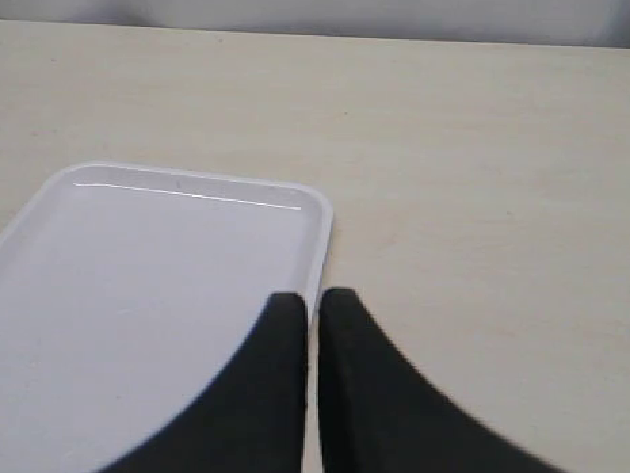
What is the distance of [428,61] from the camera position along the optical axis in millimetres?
609

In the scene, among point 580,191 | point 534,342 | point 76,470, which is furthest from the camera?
point 580,191

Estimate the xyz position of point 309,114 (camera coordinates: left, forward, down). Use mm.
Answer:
(4, 533, -98)

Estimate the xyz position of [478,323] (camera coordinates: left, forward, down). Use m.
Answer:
(-0.089, 0.372, 0.047)

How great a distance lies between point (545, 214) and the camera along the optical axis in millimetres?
447

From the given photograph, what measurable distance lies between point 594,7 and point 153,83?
415mm

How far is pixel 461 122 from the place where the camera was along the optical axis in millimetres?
531

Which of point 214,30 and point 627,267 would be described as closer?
point 627,267

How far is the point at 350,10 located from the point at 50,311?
422 mm

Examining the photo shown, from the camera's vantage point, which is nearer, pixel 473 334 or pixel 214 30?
pixel 473 334

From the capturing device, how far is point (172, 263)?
0.397 meters

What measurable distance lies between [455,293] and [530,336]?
4.5 centimetres

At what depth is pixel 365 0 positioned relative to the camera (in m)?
0.635

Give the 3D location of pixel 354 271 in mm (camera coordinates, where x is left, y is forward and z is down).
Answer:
(-23, 398, 21)

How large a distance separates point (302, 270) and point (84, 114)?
0.816ft

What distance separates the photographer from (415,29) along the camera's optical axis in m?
0.650

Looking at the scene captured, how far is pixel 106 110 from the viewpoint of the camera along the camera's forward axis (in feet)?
1.742

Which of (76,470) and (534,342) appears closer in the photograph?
(76,470)

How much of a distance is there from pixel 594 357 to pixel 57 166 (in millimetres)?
362

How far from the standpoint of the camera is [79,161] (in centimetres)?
47.2

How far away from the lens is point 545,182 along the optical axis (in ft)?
1.558

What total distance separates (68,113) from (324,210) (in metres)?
0.241

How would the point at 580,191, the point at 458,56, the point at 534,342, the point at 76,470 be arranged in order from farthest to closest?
the point at 458,56 → the point at 580,191 → the point at 534,342 → the point at 76,470
